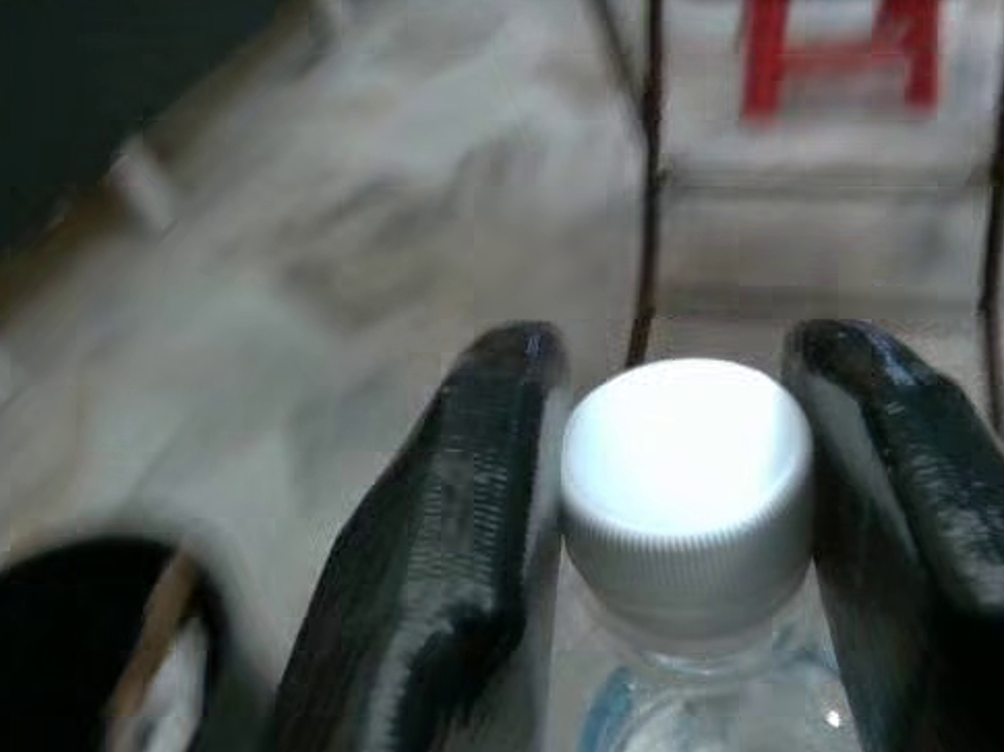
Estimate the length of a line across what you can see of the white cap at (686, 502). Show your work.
True size ~ 2.9 cm
Endpoints: (686, 359), (686, 639)
Apparent size = 639 - 359 = 280 px
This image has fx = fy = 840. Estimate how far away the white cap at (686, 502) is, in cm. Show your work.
Depth = focal length * true size / apparent size = 840 * 2.9 / 280 = 8.7 cm
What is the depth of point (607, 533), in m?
0.080
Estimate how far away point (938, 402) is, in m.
0.071
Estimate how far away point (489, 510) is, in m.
0.062
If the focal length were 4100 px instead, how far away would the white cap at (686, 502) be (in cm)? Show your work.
Depth = focal length * true size / apparent size = 4100 * 2.9 / 280 = 42.5 cm
